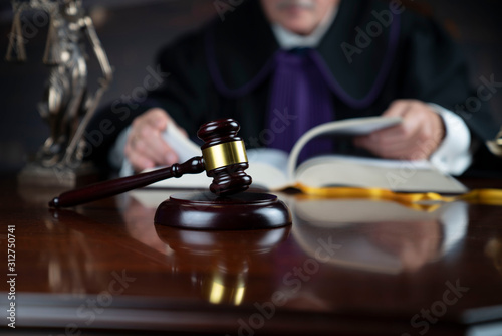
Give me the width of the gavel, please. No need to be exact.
0.05 m
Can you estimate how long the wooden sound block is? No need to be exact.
0.10 m
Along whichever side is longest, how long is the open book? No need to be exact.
0.36 m
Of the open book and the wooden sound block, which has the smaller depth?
the wooden sound block
